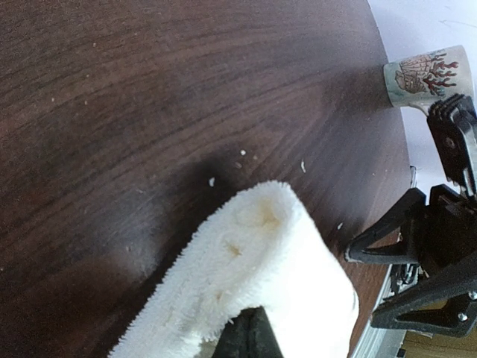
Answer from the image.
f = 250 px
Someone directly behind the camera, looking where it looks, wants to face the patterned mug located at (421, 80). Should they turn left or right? right
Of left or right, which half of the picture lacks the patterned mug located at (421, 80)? left
